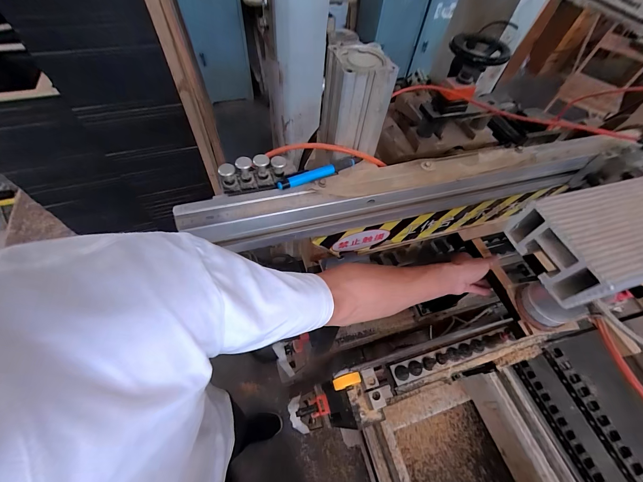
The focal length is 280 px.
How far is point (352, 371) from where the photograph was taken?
47.7 centimetres

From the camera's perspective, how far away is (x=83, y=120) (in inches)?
21.33

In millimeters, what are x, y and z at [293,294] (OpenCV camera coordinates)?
(-31, 58, 303)

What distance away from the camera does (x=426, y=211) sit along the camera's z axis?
462 millimetres

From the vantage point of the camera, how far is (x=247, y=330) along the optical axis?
264mm

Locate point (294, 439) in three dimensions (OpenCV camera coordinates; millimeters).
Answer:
(-129, 930, 1293)

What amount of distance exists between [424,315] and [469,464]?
868mm

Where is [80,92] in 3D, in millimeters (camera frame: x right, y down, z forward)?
(-434, -267, 498)

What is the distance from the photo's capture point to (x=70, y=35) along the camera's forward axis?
0.422 meters

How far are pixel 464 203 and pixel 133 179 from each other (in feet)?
2.432

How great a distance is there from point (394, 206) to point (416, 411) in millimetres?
1287

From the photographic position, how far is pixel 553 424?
1.282 m

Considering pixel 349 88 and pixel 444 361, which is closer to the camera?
pixel 349 88

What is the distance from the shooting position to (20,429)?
0.130 metres

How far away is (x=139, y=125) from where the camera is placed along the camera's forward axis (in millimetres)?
579

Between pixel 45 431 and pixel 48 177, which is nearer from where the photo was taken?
pixel 45 431

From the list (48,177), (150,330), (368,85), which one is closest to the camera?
(150,330)

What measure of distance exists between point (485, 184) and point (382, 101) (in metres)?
0.246

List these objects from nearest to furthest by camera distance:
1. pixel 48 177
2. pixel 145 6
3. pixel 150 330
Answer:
pixel 150 330 → pixel 145 6 → pixel 48 177

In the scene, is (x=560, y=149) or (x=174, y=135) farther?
(x=174, y=135)

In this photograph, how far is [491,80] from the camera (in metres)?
1.009

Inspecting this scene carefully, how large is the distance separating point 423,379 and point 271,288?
0.504m

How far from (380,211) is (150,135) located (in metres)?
0.533
